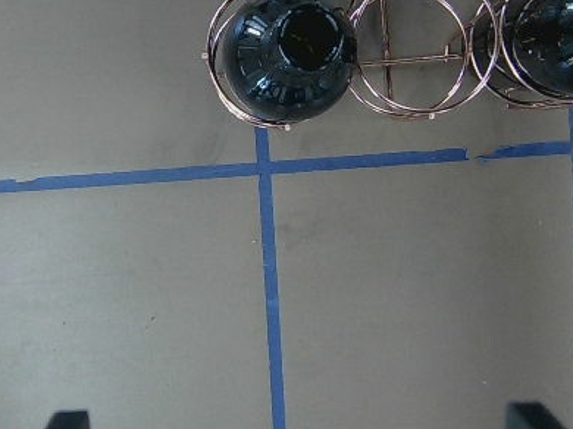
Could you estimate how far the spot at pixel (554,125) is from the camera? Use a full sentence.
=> As far as I can tell, the spot at pixel (554,125) is 52.6 centimetres from the camera.
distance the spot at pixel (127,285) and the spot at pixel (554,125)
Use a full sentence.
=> A straight line from the spot at pixel (127,285) to the spot at pixel (554,125) would be 34.9 centimetres long.
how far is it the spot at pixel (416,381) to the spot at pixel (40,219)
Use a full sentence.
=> A straight line from the spot at pixel (416,381) to the spot at pixel (40,219) would be 31.6 centimetres long.
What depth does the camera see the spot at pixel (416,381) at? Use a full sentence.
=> The distance from the camera to the spot at pixel (416,381) comes out to 54.2 centimetres.
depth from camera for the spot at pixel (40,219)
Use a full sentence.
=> Measured from the camera, the spot at pixel (40,219) is 51.5 centimetres away.
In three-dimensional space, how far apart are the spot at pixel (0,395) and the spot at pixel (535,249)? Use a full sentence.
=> The spot at pixel (0,395) and the spot at pixel (535,249) sit about 42.9 centimetres from each other.
